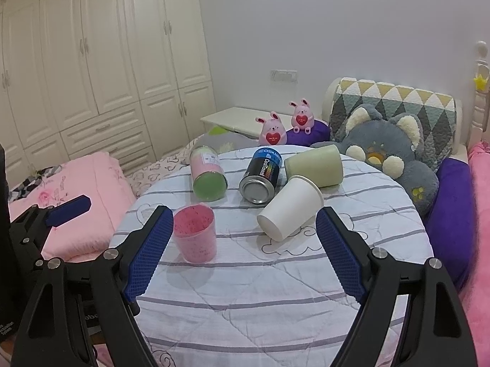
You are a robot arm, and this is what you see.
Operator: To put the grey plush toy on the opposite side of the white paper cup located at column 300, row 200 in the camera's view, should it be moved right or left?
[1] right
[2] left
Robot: 2
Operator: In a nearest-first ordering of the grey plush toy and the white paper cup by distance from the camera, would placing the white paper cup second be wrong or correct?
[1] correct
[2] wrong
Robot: 2
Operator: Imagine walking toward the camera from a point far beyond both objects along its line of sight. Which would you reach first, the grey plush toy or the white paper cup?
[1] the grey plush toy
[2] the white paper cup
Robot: 1
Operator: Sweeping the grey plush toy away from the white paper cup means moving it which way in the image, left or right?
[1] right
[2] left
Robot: 1
